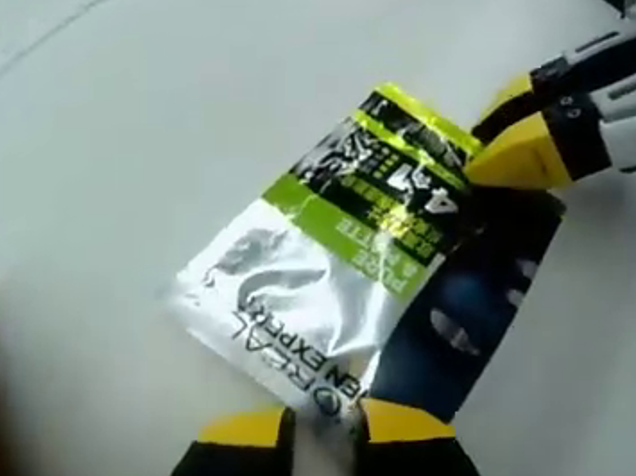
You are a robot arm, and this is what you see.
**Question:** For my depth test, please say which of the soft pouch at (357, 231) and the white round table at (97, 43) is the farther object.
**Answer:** The white round table

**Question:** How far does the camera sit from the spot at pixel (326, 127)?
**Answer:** Approximately 18.5 cm

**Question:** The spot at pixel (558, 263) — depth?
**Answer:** Approximately 16.0 cm

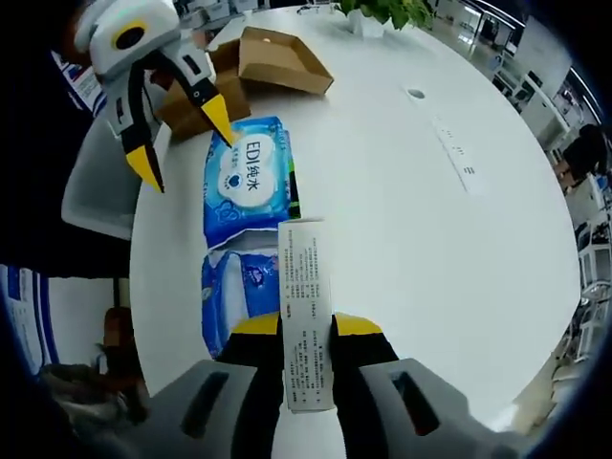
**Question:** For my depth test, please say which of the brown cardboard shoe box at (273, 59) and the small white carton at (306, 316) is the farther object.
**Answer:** The brown cardboard shoe box

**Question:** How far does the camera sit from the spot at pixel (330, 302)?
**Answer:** Approximately 10.4 cm

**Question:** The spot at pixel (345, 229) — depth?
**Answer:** Approximately 23.5 cm

